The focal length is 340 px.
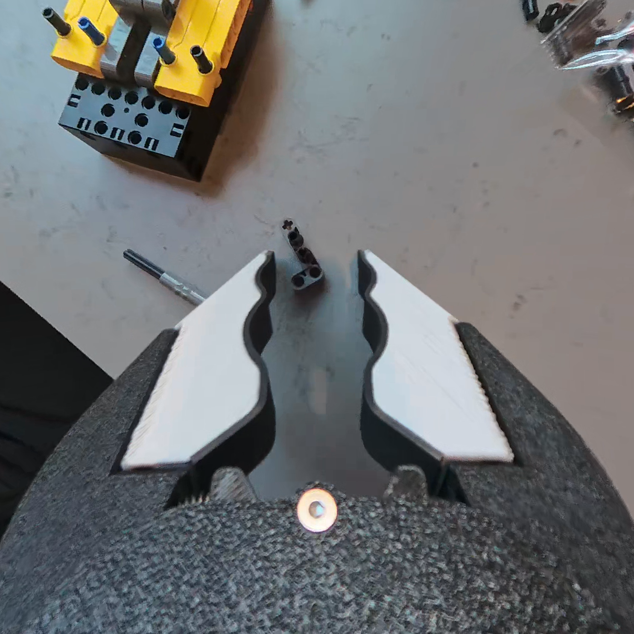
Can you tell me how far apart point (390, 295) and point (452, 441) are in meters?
0.05

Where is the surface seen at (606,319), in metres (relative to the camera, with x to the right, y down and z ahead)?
(0.120, 0.000, 0.141)

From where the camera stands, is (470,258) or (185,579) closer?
(185,579)

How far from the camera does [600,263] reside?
14.2 centimetres

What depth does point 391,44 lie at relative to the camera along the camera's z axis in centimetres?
15.3

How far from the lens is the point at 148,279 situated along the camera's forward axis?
162 millimetres

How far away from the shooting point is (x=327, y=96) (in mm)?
156

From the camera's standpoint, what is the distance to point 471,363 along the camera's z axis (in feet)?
0.28

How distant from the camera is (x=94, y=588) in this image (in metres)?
0.05

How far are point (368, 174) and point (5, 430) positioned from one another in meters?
0.30

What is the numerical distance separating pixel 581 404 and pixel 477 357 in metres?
0.09

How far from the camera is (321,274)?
0.480 ft

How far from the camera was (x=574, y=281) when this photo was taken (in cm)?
14.3

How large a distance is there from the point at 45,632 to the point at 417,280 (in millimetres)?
141

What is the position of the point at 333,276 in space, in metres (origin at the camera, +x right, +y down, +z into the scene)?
(0.008, -0.019, 0.154)

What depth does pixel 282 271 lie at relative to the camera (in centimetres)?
15.6

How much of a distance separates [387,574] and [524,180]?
15.9cm

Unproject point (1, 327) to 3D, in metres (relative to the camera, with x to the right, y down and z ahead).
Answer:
(-0.250, 0.006, 0.278)

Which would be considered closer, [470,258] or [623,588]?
[623,588]

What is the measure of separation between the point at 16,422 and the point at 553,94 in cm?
37.9
